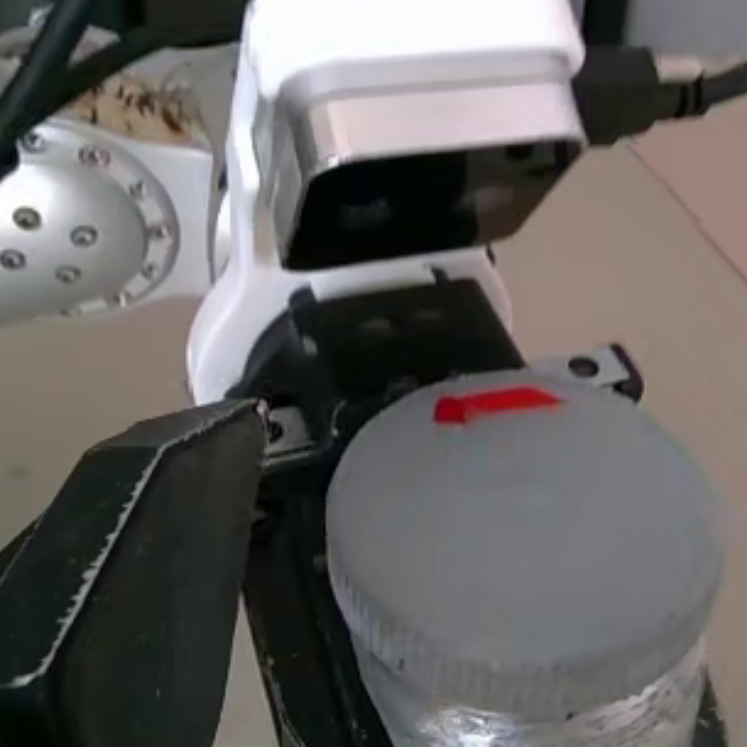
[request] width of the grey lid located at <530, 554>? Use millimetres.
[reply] 45
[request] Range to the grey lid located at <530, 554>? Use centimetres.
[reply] 11.0
